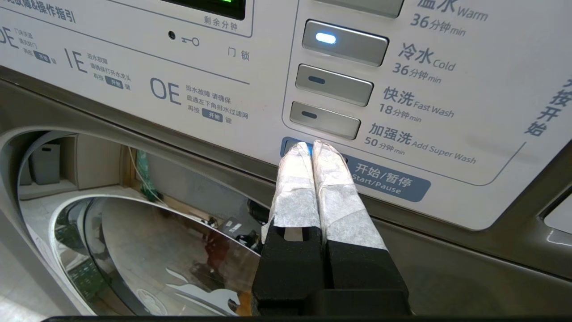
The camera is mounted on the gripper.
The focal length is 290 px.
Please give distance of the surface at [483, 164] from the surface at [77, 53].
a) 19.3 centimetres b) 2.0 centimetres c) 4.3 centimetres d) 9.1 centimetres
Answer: a
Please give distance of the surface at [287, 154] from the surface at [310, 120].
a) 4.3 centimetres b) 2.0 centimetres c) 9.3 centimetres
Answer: b
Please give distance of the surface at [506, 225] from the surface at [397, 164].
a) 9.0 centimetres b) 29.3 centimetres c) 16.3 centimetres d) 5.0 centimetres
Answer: d
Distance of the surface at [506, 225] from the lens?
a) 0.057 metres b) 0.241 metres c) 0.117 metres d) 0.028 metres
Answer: c
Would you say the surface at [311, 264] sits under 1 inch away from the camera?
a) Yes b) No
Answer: b
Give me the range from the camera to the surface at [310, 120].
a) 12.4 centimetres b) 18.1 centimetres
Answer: a
